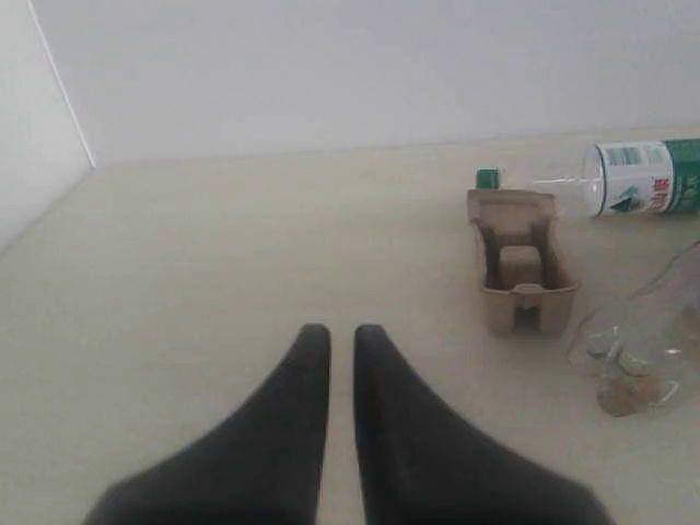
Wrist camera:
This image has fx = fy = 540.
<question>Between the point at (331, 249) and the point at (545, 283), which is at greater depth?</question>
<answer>the point at (331, 249)</answer>
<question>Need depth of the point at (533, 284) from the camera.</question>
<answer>36.7 cm</answer>
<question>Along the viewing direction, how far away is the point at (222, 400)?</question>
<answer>36.3 cm</answer>
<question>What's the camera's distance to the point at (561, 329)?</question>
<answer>37.5 cm</answer>
